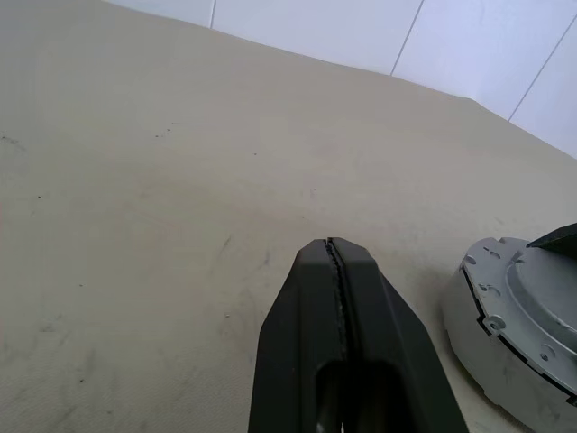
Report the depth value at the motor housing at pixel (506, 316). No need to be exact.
136 mm
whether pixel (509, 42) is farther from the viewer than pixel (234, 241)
yep
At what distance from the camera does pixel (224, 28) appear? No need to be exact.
546 mm
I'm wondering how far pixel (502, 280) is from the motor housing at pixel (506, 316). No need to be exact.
21 mm
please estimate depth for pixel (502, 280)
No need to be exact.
152 mm
